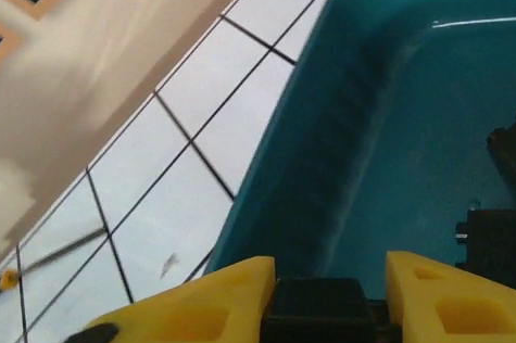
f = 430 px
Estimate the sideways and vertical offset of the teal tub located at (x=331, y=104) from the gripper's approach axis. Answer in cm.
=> Go 0.4 cm to the right and 2.4 cm down.
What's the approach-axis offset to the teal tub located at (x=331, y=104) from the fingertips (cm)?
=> Roughly 14.2 cm.
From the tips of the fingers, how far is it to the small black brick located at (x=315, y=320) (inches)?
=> Looks like 1.2 in.
